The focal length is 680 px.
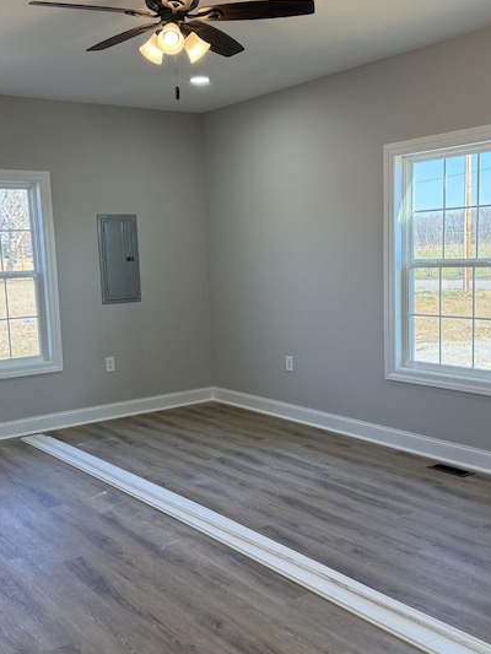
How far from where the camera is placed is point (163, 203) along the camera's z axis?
6110 mm

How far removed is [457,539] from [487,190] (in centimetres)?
211

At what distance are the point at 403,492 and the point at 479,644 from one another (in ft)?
5.07

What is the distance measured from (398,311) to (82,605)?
2904 mm

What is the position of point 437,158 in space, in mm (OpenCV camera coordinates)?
(1243, -1087, 4460)

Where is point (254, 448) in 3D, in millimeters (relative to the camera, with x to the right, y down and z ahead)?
(65, 874, 4862)

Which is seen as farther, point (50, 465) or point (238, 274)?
point (238, 274)

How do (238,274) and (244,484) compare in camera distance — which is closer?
(244,484)

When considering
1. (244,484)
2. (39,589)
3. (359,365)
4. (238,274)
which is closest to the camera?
(39,589)

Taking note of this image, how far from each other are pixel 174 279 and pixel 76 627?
4.00 metres

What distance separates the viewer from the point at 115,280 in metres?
5.86

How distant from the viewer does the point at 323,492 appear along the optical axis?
3.93 metres

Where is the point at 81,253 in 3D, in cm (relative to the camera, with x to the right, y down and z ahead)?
(-137, -61, 566)

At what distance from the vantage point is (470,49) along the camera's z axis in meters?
4.09

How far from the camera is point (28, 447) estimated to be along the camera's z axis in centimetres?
507

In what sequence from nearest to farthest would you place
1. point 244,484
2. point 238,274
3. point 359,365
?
point 244,484
point 359,365
point 238,274

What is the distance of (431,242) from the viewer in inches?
178

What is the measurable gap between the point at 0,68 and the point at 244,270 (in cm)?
253

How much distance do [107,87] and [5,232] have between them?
138cm

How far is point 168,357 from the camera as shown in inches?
246

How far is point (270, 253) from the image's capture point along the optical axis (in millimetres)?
5671

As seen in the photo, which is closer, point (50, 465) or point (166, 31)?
point (166, 31)

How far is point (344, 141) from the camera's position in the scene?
4.93m
